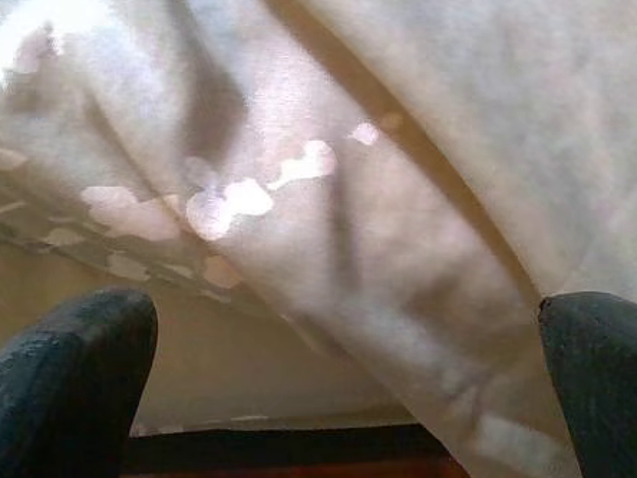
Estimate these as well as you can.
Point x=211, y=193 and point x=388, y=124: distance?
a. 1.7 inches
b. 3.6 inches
a

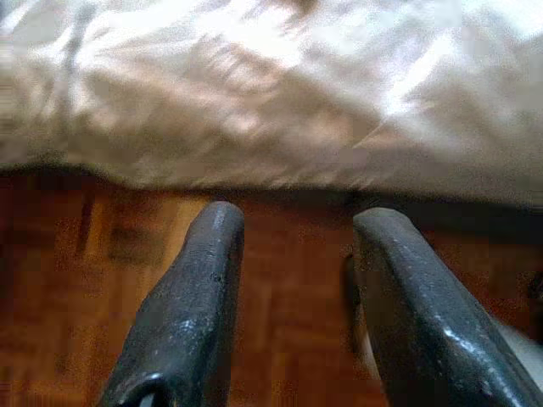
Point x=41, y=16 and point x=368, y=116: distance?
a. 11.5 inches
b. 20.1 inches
a

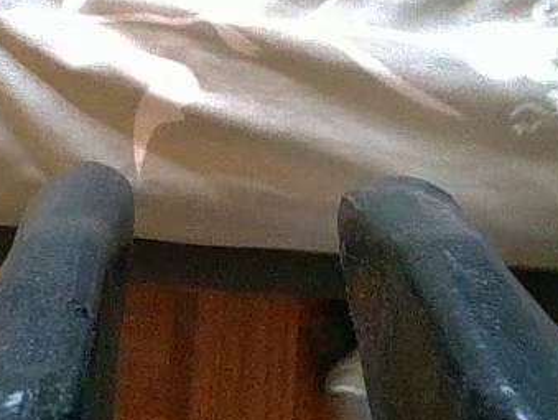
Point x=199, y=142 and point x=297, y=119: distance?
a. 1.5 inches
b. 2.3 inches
a

